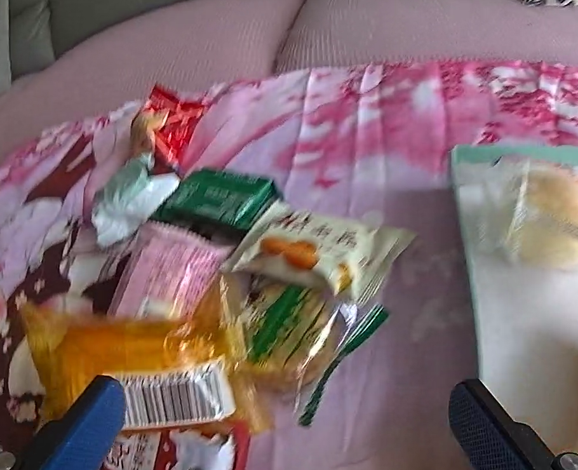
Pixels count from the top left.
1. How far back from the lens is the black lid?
I can't answer that: there isn't a black lid in the photo.
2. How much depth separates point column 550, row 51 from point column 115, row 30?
My estimate is 492 millimetres.
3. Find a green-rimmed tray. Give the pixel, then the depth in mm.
column 531, row 335, 156 millimetres
